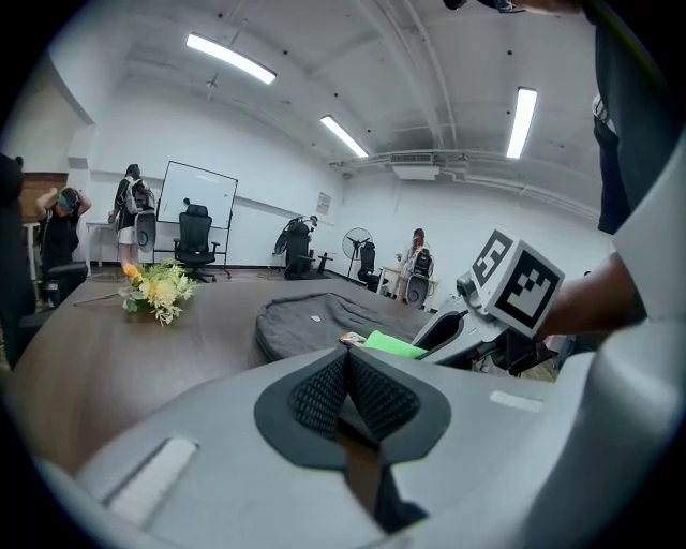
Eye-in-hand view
Measured from the camera, the spot at pixel (295, 353) is 0.20 meters away.
Measured from the camera, the spot at pixel (471, 195) is 2.70 meters away.
Measured from the camera, the spot at pixel (302, 188) is 3.50 meters away.
Measured from the camera, the spot at pixel (448, 228) is 3.02 meters away.
Measured from the camera, the spot at pixel (303, 332) is 0.31 meters away.
